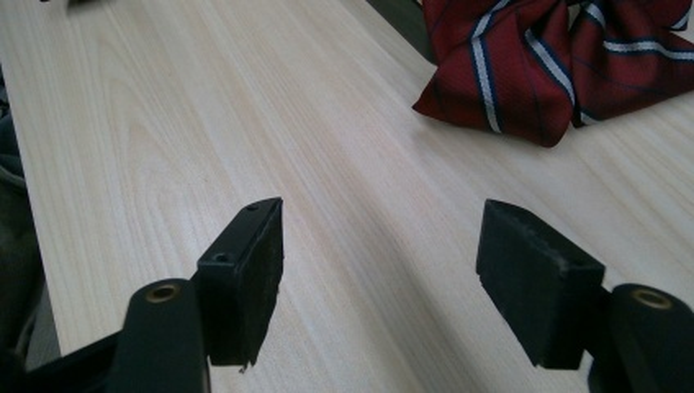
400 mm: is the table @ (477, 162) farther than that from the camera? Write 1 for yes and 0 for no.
0
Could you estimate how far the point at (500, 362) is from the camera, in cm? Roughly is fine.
14 cm
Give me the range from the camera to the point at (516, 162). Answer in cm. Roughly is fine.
17 cm
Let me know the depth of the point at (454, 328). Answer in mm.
144 mm
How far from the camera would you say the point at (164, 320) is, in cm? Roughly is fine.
6 cm
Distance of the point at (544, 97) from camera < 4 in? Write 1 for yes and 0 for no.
0
